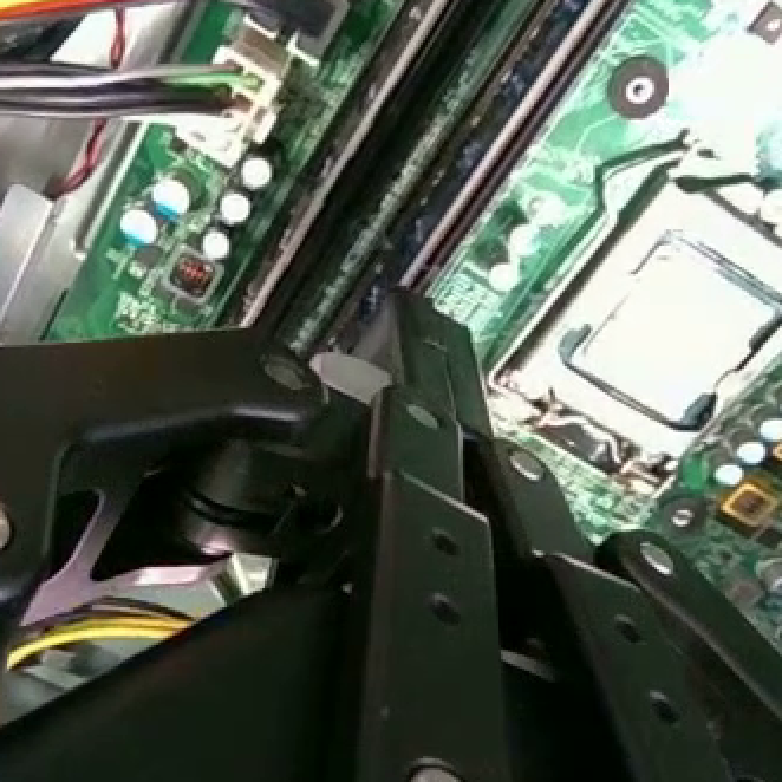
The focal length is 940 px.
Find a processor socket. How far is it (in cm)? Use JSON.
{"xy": [691, 298], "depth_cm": 20.0}
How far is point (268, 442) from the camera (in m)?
0.113
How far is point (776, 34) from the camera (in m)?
0.177
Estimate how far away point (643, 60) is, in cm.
18.1
